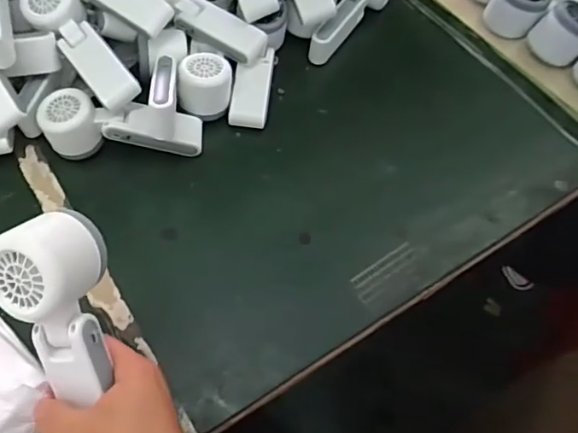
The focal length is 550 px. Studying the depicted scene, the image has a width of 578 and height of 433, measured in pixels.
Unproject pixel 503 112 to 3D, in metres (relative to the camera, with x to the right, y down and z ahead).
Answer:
(0.238, -0.120, 0.651)

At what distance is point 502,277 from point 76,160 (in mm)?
1061

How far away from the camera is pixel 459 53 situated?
687 mm

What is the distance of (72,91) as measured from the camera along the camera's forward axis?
20.90 inches

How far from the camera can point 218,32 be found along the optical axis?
59.1 centimetres

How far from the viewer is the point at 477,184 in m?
0.600

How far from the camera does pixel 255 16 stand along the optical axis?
58.6cm

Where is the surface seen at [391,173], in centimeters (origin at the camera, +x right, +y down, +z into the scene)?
(10.7, -4.7, 60.5)

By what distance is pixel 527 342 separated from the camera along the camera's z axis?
125.0 cm

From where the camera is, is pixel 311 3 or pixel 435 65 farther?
pixel 435 65

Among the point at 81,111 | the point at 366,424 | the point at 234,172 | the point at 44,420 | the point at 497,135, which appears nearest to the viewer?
the point at 44,420

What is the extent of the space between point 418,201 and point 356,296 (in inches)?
5.31

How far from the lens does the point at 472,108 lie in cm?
65.3

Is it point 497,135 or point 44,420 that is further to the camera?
point 497,135

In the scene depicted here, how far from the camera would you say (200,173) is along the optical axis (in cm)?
56.0

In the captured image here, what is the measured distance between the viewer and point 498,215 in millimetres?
565

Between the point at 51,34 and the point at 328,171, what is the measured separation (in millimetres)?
320

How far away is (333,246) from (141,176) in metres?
0.207

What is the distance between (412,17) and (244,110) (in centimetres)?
26.6

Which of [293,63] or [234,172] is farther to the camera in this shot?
[293,63]

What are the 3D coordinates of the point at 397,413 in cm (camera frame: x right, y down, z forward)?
(20.4, 38.2, 113.0)

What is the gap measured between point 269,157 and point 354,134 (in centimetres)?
10.4

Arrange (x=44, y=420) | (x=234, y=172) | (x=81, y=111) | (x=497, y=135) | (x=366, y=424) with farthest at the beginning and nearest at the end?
1. (x=366, y=424)
2. (x=497, y=135)
3. (x=234, y=172)
4. (x=81, y=111)
5. (x=44, y=420)
